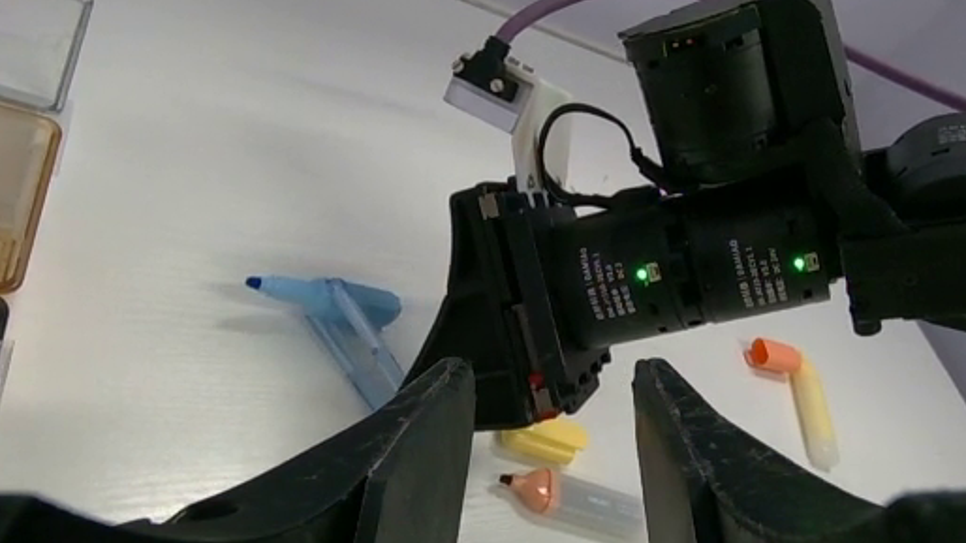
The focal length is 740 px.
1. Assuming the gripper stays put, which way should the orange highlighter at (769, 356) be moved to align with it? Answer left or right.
Left
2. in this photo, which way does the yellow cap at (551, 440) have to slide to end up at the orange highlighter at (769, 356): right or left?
Right
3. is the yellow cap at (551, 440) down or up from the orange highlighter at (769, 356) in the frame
Down
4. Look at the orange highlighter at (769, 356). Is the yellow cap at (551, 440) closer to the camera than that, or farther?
Closer
